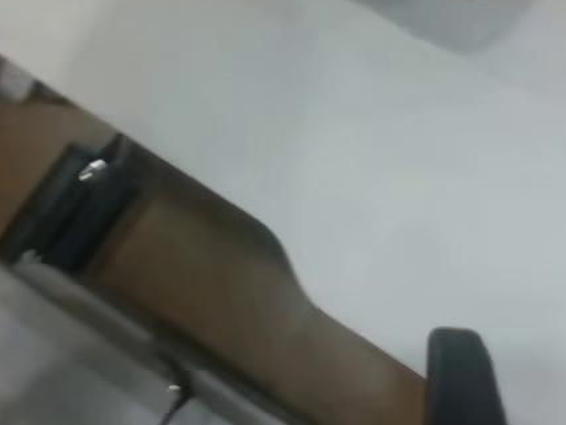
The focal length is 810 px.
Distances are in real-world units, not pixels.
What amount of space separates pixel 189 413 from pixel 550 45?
1.643ft

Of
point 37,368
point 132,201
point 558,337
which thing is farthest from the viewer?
point 132,201

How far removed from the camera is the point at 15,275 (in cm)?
85.5

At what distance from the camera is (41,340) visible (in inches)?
31.46

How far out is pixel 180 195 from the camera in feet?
4.533

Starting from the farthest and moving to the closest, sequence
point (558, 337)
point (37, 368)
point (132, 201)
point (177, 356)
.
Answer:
point (132, 201), point (177, 356), point (37, 368), point (558, 337)

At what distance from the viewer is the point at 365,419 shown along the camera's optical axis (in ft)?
4.212

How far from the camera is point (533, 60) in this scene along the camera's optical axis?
0.477m

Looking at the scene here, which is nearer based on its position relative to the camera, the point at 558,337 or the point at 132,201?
the point at 558,337

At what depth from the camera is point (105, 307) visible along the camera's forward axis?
96.3 centimetres

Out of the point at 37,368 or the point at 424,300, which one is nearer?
the point at 424,300

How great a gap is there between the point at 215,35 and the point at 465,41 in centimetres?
15.4

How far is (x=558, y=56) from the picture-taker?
475 mm

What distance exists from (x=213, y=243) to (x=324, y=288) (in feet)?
2.944

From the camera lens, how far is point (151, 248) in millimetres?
1378

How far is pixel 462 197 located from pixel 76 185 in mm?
1020

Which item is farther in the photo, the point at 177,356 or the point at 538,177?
the point at 177,356

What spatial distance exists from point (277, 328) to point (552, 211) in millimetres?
895

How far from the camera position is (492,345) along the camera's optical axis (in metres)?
0.459

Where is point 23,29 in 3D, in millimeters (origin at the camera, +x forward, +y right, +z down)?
(520, -165, -116)

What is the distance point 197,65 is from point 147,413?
1.304 feet

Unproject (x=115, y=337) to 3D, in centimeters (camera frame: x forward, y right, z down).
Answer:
(84.0, -17.0, 12.7)

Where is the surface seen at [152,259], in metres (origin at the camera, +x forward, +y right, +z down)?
(1.375, -0.219, 0.078)
